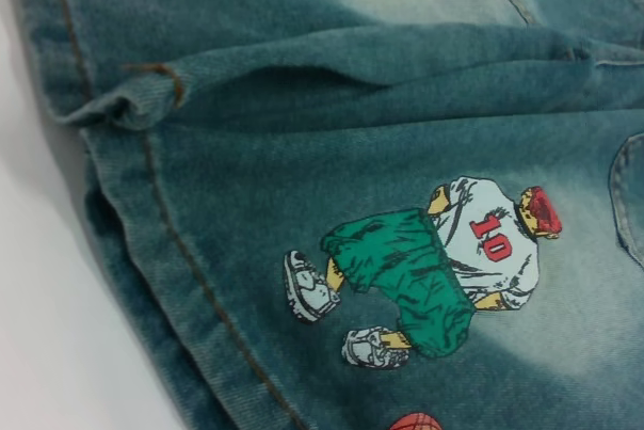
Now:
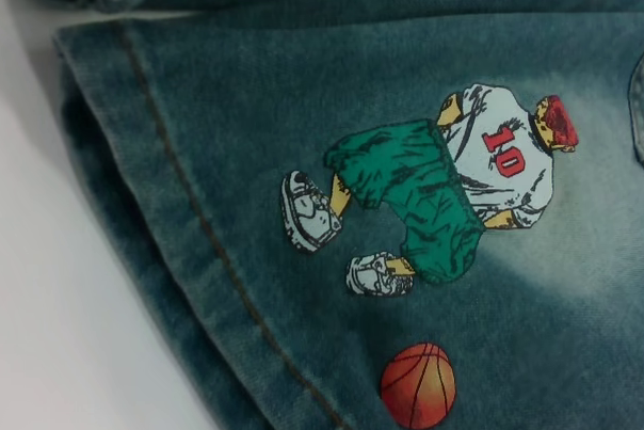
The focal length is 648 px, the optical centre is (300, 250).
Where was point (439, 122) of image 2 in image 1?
[430, 210]
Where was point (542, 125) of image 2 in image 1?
[526, 213]
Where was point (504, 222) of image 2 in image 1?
[494, 304]
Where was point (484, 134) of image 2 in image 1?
[471, 222]
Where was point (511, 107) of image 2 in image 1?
[496, 197]
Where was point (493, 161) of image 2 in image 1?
[481, 247]
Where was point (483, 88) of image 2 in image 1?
[469, 180]
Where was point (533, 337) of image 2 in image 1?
[525, 413]
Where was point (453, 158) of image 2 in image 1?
[443, 243]
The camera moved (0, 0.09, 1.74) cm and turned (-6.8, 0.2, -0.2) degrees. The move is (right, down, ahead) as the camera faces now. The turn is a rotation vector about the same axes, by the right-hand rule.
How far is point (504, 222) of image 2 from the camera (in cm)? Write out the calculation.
Match in image 1: (494, 304)
Lens distortion: small
Corrected for the turn = (494, 304) rotated by (6.8, -0.2, 0.2) degrees = (491, 228)
Disparity in x = 491 − 504 = -13 px
Pixels from centre = 491 − 300 = 191 px
Depth = (focal length × move right − pixels from centre × move ahead) ÷ disparity = (648 × 0 − 191 × 1.74) ÷ (-13) = (0 − 332.34) ÷ (-13) = -332.34 ÷ (-13) = 25.6 cm
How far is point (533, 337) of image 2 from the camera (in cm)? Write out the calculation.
Match in image 1: (525, 413)
Lens distortion: small
Corrected for the turn = (525, 413) rotated by (6.8, -0.2, 0.2) degrees = (517, 334)
Disparity in x = 517 − 533 = -16 px
Pixels from centre = 517 − 300 = 217 px
Depth = (focal length × move right − pixels from centre × move ahead) ÷ disparity = (648 × 0 − 217 × 1.74) ÷ (-16) = (0 − 377.58) ÷ (-16) = -377.58 ÷ (-16) = 23.6 cm
